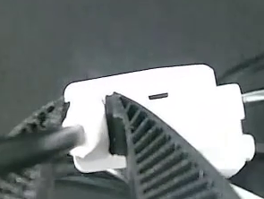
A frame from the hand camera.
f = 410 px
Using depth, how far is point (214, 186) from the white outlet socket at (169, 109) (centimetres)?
About 5.3 centimetres, straight-line.

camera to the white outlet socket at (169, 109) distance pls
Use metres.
It's roughly 0.144 metres from the lens.

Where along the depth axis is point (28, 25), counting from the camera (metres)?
That's 0.235 metres.

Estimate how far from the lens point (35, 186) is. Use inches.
Point (35, 186) sits about 3.7 inches away.

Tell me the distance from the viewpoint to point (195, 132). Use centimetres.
14.6 centimetres, roughly.

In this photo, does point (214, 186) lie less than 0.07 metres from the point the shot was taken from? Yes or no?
no

